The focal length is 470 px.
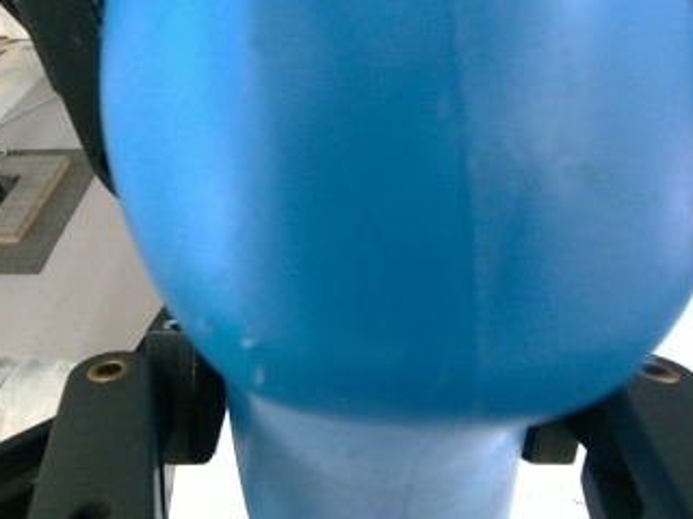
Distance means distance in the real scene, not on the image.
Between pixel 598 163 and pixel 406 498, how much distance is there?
0.053m

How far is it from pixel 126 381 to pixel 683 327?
0.359 m

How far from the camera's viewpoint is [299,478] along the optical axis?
0.237ft

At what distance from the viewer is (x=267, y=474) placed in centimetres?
7.7

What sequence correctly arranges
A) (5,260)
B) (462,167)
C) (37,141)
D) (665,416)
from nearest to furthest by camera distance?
1. (462,167)
2. (665,416)
3. (5,260)
4. (37,141)

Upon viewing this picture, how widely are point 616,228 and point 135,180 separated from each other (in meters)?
0.050

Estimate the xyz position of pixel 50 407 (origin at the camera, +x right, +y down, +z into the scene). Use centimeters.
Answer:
(-25.6, 12.9, 38.6)

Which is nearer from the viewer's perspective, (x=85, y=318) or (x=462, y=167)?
(x=462, y=167)

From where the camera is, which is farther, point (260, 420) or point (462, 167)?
point (260, 420)

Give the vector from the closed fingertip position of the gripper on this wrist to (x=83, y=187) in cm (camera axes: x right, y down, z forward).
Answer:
(-89.4, -25.4, 141.4)

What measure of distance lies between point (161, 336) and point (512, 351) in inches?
2.21

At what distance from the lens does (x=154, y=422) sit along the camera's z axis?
6.2cm

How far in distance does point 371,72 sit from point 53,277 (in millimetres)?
1444

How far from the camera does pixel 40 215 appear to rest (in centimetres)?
141.2

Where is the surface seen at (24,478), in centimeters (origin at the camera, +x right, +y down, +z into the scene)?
(-4.7, 3.2, 6.4)

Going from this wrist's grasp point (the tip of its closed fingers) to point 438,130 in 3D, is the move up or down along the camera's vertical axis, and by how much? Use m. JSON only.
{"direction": "up", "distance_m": 0.018}

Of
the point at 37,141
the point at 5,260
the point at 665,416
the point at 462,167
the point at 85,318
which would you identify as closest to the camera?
the point at 462,167

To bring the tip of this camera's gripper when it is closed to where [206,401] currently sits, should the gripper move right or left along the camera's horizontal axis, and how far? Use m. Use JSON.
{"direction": "left", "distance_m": 0.023}

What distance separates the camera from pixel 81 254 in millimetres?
1299

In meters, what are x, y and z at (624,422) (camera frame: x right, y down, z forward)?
(0.037, 0.022, 0.066)

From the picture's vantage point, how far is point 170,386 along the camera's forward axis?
76 millimetres

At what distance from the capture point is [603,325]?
5.1 centimetres

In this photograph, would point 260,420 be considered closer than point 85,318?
Yes

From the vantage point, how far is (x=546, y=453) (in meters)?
0.080

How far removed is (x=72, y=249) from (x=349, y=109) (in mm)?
1499

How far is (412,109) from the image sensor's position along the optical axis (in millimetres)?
45

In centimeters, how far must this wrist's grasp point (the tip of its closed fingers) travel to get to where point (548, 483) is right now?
20.4
